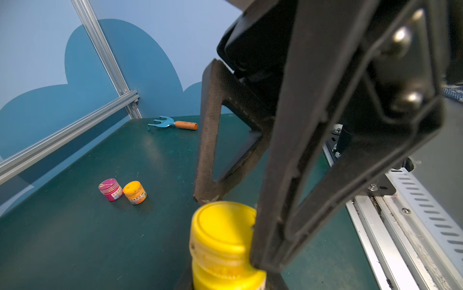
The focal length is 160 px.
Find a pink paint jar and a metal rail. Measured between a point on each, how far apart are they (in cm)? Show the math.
Pink paint jar: pixel (110, 187), depth ≈ 32.7 cm
Metal rail: pixel (78, 128), depth ≈ 46.5 cm
Difference in the image plane ≈ 23.6 cm
Depth difference = 46.5 - 32.7 = 13.8 cm
Total distance = √(difference in the image plane² + depth difference²) = √(23.6² + 13.8²) = 27.3 cm
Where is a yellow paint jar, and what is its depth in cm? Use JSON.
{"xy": [222, 221], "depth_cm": 7.3}
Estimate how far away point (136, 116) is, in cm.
67.2
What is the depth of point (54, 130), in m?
0.45
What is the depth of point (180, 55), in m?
0.54
